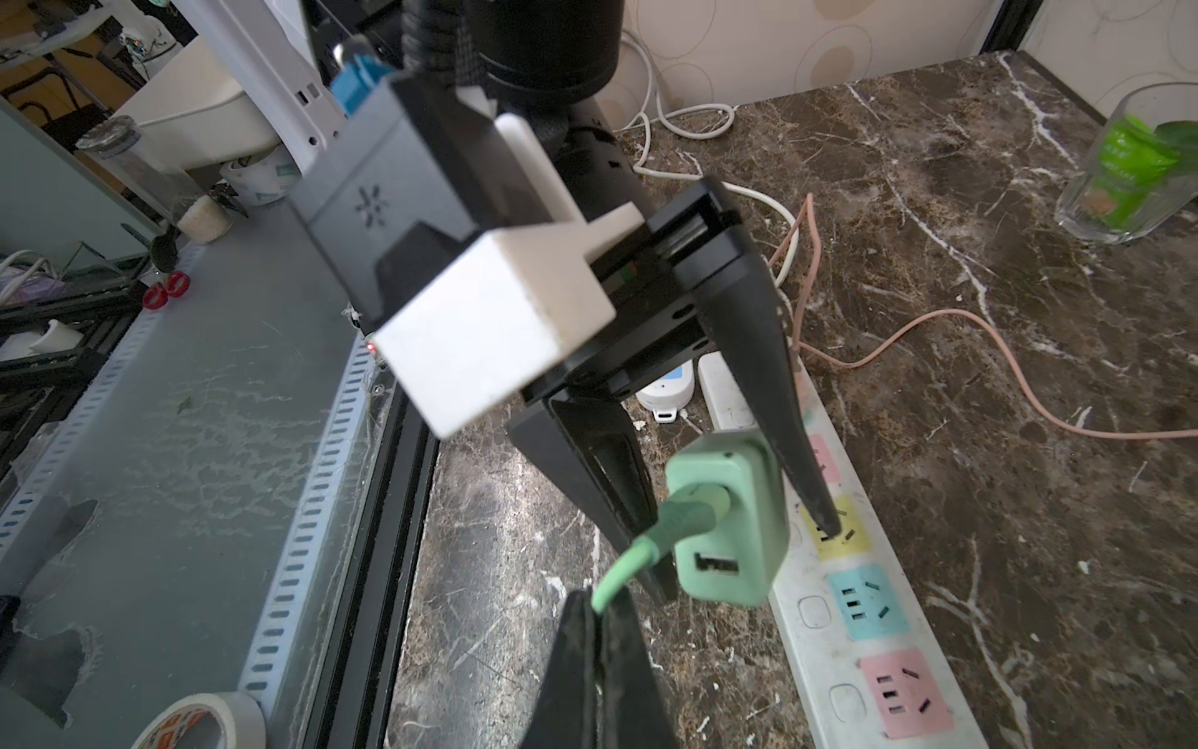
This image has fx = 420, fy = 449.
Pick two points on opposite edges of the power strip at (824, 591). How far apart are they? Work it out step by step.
True size ≈ 8.2 cm
Edge pixels: (775, 615), (896, 557)
Apparent size = √((896 - 775)² + (615 - 557)²) = 134 px
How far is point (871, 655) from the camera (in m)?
0.236
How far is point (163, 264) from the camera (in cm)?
61.8
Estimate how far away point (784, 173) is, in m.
0.494
